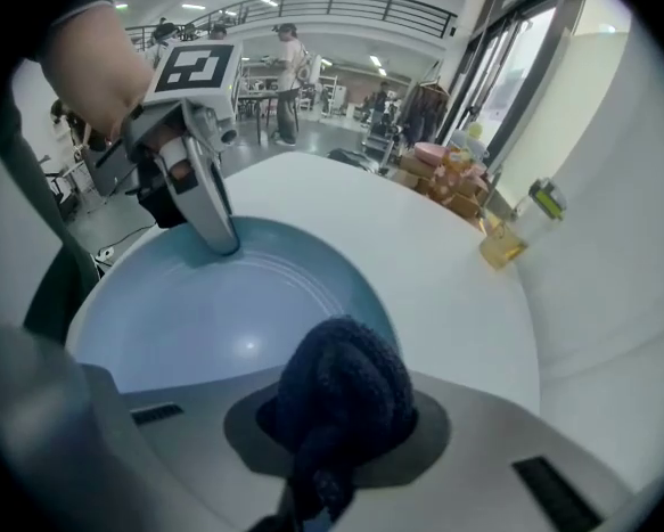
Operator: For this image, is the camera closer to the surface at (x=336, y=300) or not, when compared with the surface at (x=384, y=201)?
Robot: yes
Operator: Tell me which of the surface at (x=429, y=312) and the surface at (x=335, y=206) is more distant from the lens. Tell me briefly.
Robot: The surface at (x=335, y=206) is further.
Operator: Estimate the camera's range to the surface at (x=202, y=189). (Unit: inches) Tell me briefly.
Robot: Looks like 4.3 inches.
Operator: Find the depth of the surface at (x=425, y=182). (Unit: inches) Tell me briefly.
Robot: The depth is 17.0 inches.
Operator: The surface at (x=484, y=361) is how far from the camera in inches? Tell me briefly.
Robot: 5.6 inches or so.
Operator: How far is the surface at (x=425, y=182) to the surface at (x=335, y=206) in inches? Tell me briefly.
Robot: Straight line: 13.9 inches.
